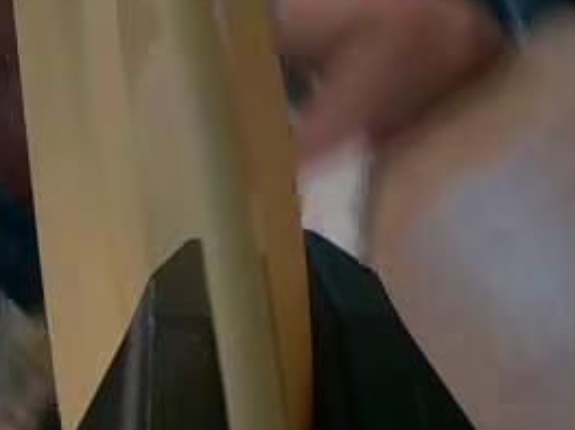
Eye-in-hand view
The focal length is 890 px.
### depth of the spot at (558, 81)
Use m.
~0.577 m

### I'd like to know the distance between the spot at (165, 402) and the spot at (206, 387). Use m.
~0.004 m

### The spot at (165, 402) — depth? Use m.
~0.070 m

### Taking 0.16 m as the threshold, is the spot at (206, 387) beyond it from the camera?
No

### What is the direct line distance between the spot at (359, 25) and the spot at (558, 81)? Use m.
~0.160 m

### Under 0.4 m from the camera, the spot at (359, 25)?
No

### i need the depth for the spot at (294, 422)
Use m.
~0.075 m

